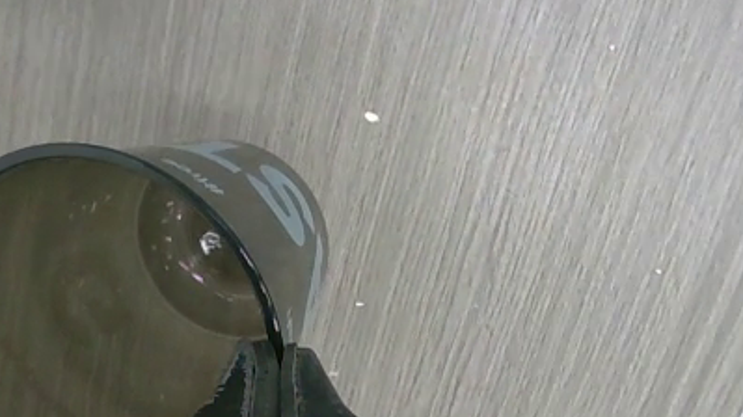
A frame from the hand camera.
(1) To turn away from the black cup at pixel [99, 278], should the wrist camera pan right or left?
Solution: Right
(2) Would a rule saying the gripper must be to the right of the black cup, in the camera's view, be satisfied?
Solution: Yes
